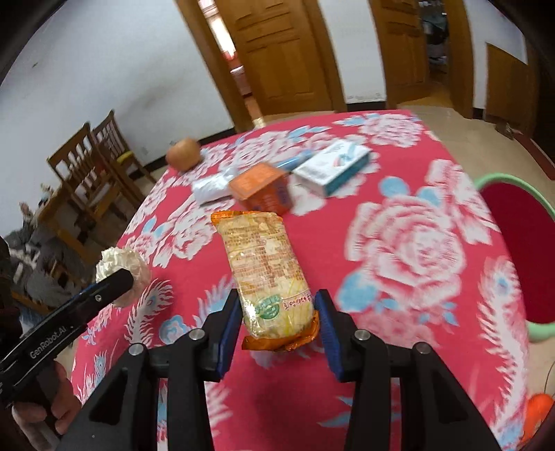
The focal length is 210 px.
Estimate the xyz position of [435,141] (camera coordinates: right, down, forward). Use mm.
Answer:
(239, -153, 231)

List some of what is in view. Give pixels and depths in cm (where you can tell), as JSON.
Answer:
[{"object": "round basin", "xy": [500, 180]}, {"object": "white-and-teal flat box", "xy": [333, 167], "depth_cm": 21.8}, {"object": "snack wrapper", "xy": [267, 271], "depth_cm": 11.8}, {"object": "orange carton", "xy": [264, 191], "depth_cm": 19.2}]

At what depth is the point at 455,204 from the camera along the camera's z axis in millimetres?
163

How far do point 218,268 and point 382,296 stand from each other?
0.500 feet

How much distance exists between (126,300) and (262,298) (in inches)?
5.04

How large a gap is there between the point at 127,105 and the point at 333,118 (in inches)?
86.43

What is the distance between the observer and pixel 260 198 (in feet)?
0.638

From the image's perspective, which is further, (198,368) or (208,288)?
(208,288)

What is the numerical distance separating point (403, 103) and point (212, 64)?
5.808ft

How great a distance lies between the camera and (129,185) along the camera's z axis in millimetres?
1344

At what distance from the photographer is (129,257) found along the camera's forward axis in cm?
15.1

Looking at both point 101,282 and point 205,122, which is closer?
point 101,282

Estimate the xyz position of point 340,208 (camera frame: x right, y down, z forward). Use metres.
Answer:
(0.062, -0.033, 0.206)

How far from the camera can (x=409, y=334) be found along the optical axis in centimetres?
11.8

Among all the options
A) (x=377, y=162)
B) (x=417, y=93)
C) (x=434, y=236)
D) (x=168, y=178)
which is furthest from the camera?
(x=417, y=93)

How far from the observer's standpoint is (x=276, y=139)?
345 millimetres

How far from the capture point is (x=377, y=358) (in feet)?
0.202

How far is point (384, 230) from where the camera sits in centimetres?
17.5
